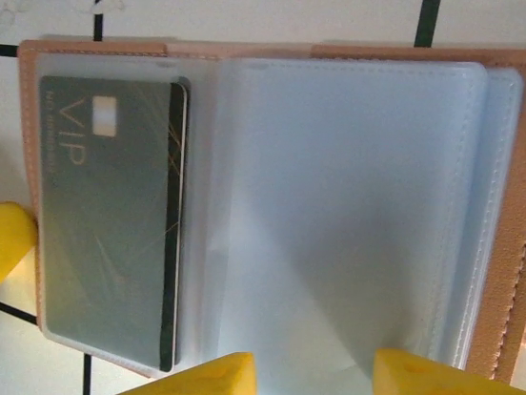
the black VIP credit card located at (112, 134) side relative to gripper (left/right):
left
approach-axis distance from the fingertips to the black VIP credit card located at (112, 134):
4.3 centimeters
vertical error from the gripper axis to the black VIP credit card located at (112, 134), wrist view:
up by 4.9 centimeters
